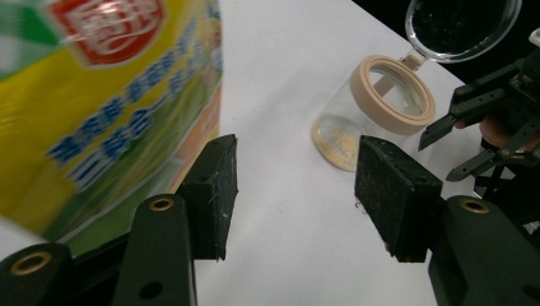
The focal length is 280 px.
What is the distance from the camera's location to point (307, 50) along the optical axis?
14.88 inches

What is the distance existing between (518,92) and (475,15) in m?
0.083

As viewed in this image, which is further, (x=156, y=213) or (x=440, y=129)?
(x=440, y=129)

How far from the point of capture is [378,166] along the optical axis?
88 mm

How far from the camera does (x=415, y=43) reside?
255 mm

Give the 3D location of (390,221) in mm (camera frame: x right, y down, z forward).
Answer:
(35, 20, 80)

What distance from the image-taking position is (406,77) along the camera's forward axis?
26.2cm

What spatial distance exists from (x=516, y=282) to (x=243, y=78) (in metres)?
0.294

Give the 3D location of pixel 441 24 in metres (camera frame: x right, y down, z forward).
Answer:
(0.155, -0.116, 0.249)

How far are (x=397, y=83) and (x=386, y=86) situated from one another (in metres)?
0.011

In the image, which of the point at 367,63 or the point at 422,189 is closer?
the point at 422,189

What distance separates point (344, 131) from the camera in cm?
26.4

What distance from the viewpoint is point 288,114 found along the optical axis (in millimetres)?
308

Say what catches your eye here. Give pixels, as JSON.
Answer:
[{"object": "snack pouch", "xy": [96, 109]}]

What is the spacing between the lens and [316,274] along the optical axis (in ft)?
0.756

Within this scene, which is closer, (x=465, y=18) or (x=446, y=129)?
(x=465, y=18)

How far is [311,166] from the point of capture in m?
0.284

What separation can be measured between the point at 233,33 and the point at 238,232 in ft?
0.802
